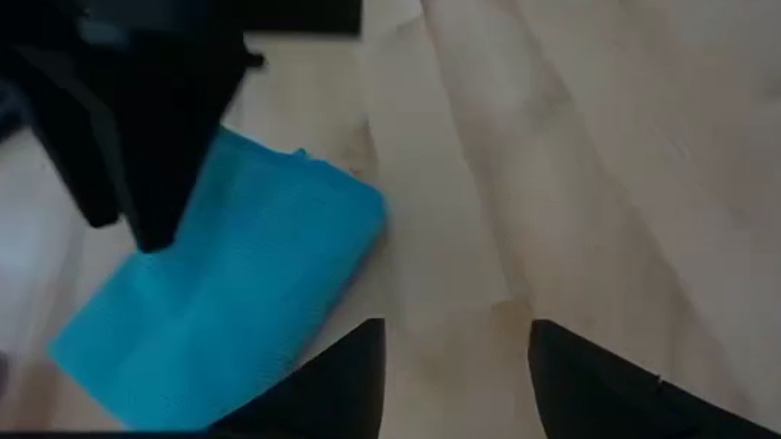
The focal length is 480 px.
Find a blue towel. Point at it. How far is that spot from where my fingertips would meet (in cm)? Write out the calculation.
Where the fingertips would meet: pixel (467, 347), depth ≈ 11.0 cm
Blue towel: pixel (189, 335), depth ≈ 18.2 cm
Ahead = object depth − fingertip depth = 18.2 − 11.0 = 7.2 cm
Right of the fingertips ≈ -10.0 cm
Down from the fingertips ≈ 0.8 cm
Straight-line distance = √(ahead² + right² + down²) = √(7.2² + (-10.0)² + 0.8²) = 12.3 cm
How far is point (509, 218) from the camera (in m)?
0.184
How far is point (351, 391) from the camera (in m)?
0.073
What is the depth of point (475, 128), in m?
0.212
